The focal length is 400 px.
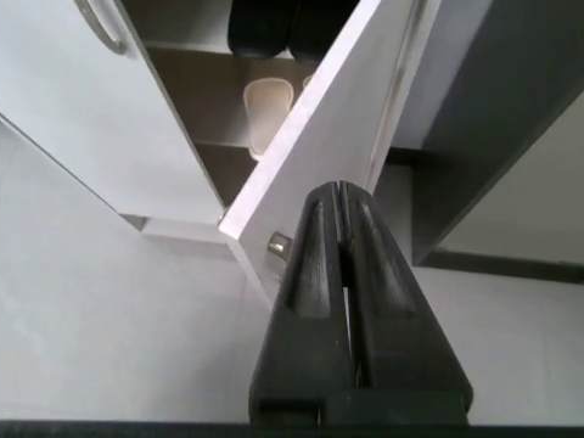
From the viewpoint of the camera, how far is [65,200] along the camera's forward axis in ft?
3.332

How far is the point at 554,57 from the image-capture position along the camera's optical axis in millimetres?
417

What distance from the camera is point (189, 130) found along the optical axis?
69.9 centimetres

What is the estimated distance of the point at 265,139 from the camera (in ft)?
2.241

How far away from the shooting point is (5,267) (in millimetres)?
956

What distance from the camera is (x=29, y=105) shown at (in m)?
0.576

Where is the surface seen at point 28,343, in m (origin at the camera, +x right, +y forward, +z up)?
(-0.576, 0.883, -0.273)

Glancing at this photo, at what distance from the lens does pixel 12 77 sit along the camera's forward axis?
0.518 meters

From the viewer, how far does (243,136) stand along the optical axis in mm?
687

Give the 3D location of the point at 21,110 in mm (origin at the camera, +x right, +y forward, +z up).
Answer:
(-398, 594, 161)

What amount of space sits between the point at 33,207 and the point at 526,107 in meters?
1.090

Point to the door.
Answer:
(325, 134)
